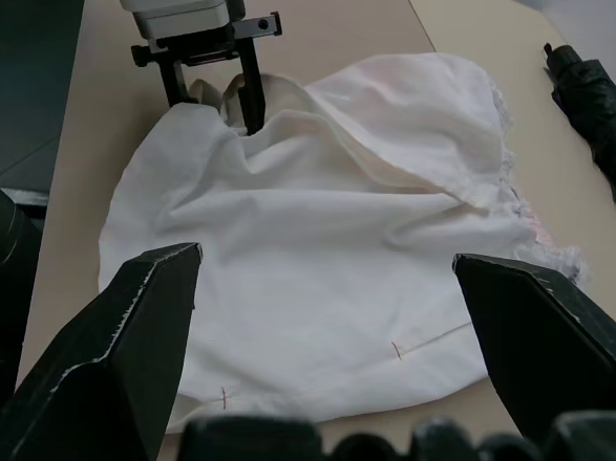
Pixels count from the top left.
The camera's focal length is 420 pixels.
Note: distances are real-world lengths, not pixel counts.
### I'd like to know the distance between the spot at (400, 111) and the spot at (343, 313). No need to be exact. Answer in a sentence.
Measured in 3D, the distance from the spot at (400, 111) to the spot at (343, 313) is 17 cm.

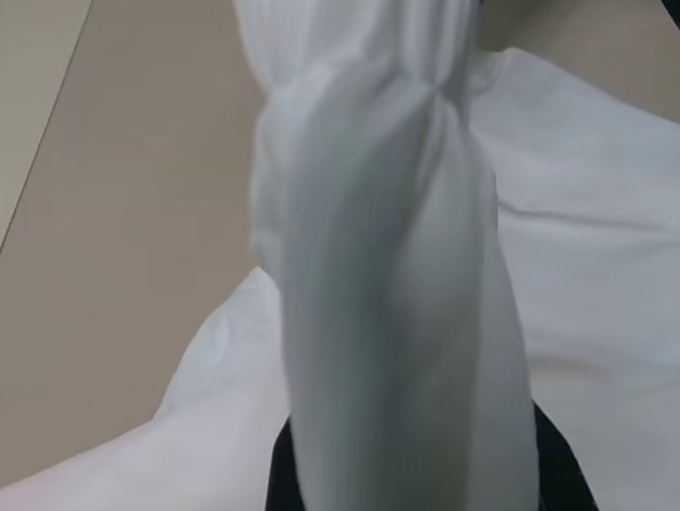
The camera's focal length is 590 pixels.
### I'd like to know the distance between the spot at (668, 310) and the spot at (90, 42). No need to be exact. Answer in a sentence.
Measured in 3D, the distance from the spot at (668, 310) to the spot at (90, 42) is 42 cm.

